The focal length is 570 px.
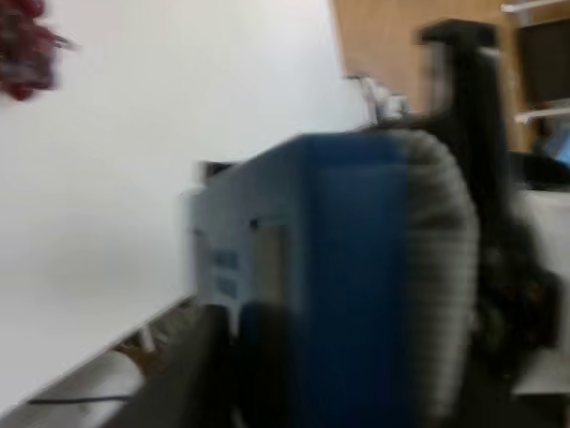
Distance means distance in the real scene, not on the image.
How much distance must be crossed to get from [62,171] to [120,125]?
0.08m

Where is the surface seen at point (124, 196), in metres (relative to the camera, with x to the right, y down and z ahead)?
(-0.144, -0.016, 0.516)

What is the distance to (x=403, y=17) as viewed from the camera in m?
3.12

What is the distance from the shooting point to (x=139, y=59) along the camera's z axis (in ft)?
1.77

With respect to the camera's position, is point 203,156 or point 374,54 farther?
point 374,54

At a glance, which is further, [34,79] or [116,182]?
[116,182]

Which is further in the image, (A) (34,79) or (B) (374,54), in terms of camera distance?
(B) (374,54)

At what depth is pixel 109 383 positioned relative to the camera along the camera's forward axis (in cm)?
73.1

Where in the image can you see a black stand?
(464, 98)

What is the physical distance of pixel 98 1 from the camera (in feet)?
1.65

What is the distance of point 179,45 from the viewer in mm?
589

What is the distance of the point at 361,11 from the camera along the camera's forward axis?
264.4 centimetres

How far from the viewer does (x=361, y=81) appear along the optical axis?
0.98m

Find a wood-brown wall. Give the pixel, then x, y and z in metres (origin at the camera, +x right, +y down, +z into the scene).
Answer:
(401, 32), at (0.624, -0.978, 3.079)

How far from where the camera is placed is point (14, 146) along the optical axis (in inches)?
16.84

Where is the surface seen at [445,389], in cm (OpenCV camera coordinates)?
(2.3, 2.5, 8.3)

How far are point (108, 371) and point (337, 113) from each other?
1.640 feet

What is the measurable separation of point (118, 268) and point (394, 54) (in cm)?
271.6

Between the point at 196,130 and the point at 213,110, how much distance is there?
0.04m
